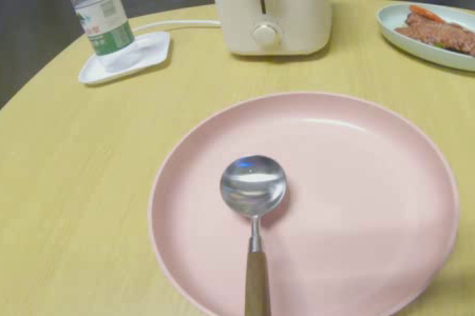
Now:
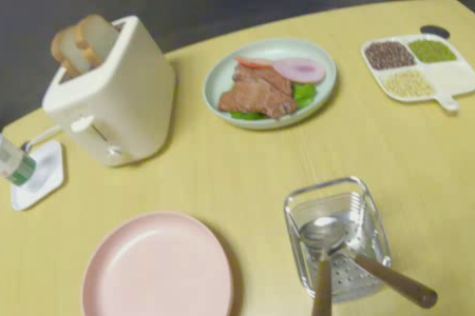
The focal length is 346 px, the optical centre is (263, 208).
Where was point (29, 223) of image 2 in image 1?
[91, 100]
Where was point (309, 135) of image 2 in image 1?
out of view
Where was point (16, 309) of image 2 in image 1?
[16, 195]
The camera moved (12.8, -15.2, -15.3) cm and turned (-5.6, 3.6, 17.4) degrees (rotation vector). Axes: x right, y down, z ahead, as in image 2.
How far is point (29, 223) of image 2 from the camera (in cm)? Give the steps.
In image 1: (91, 100)
Lens distortion: too large to triangulate
Depth ≈ 52.6 cm
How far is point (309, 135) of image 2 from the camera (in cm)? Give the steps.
In image 1: out of view, so can't triangulate
Depth ≈ 46.6 cm
